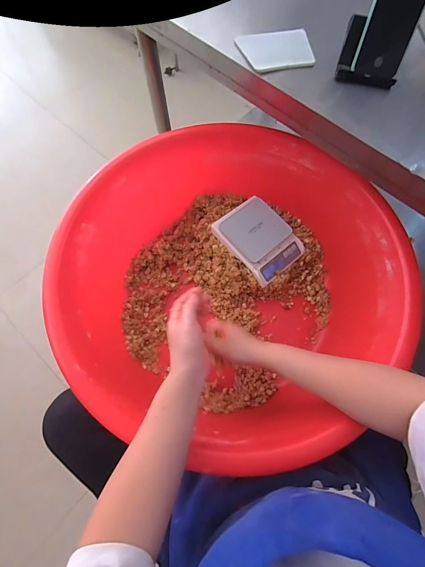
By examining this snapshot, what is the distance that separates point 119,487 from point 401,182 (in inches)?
22.17

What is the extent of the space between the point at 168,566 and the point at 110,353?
1.040ft

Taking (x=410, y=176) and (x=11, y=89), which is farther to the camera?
(x=11, y=89)

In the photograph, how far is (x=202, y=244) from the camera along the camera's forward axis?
64.3cm

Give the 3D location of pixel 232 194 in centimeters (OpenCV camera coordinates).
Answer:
(5.1, -22.3, 67.9)

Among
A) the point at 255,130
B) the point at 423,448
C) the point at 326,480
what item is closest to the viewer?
the point at 423,448

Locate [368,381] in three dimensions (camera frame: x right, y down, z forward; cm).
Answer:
(20.6, 12.9, 35.4)

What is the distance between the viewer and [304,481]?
0.38 metres

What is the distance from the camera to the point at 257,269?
59.9cm

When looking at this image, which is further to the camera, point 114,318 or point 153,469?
point 114,318

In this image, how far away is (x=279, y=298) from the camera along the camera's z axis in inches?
25.51

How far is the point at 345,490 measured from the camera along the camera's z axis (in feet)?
1.20

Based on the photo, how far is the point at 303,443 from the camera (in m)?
0.38

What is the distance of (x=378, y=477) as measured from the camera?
402 millimetres

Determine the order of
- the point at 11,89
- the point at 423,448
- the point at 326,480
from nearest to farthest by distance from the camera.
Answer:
1. the point at 423,448
2. the point at 326,480
3. the point at 11,89

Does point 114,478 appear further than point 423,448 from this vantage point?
Yes

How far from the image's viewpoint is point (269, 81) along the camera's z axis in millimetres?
450

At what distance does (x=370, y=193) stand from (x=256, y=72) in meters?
0.30

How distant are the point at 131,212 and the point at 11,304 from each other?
761mm

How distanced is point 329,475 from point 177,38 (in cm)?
78.9

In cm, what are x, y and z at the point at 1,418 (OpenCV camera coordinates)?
(-84.5, 53.8, 107.6)

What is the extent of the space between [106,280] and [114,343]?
13.3 cm

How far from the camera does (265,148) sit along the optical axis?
583 millimetres
